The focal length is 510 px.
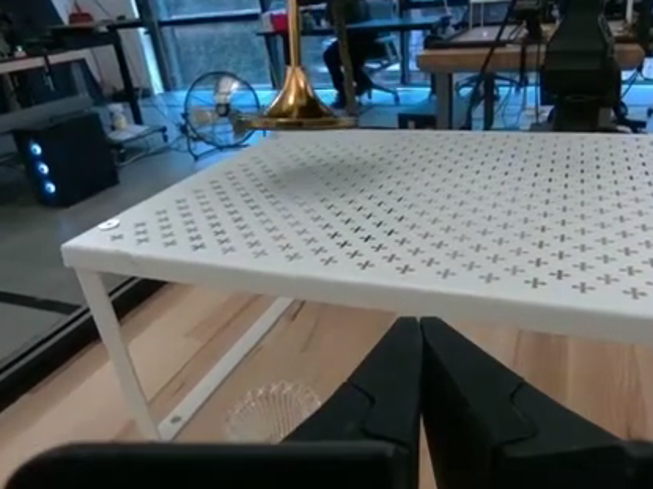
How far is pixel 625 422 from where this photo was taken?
0.291 meters

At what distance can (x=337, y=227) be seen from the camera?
25.2 centimetres

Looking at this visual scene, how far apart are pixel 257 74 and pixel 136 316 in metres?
4.762

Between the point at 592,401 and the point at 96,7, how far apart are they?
5.136 m

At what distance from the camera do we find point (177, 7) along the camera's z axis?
4.887 metres

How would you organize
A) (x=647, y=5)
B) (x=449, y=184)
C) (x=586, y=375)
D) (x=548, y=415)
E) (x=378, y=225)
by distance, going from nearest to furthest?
(x=548, y=415), (x=378, y=225), (x=449, y=184), (x=586, y=375), (x=647, y=5)

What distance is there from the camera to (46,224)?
3.389m

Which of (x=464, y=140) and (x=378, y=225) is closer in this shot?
(x=378, y=225)

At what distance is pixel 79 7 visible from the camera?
14.038 ft

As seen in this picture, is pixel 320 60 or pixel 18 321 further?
pixel 320 60

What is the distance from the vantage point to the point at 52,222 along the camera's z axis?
3404 millimetres

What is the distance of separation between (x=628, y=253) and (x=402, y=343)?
154mm

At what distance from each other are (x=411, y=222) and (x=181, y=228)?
119mm

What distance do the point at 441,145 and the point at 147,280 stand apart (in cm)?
31.4

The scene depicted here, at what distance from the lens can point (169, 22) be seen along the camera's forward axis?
16.277ft

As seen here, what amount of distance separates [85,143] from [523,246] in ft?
12.986

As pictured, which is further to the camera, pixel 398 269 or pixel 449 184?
pixel 449 184

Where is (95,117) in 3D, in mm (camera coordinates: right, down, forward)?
(-1598, -886, 3716)

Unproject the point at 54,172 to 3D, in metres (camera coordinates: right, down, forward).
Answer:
(-1.804, -0.481, 3.576)

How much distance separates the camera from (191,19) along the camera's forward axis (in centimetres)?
489.0

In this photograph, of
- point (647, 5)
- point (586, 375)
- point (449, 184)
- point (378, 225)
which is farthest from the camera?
point (647, 5)

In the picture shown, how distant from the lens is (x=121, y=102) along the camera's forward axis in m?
4.853

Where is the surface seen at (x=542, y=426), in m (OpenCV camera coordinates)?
(0.026, 0.022, 0.059)
